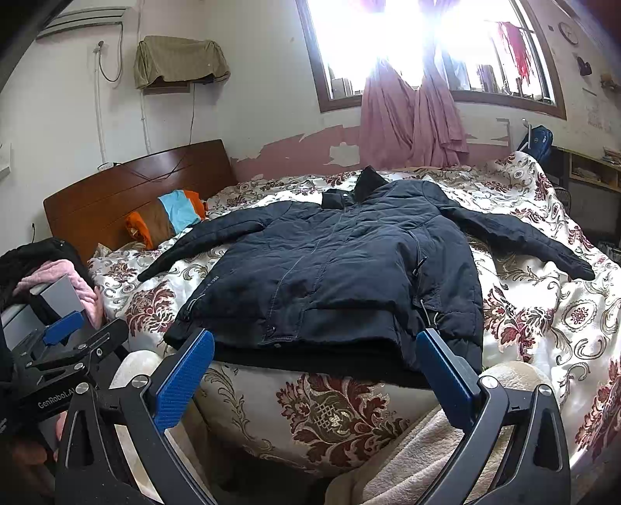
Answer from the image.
1. what depth is the point at (236, 225) at
623 mm
2. Compute the depth of the point at (128, 166) in camera coordinates.
1023 mm
3. What distance separates the point at (380, 454) from the camera?
195 mm
4. Range to the point at (418, 112)?
1096 mm
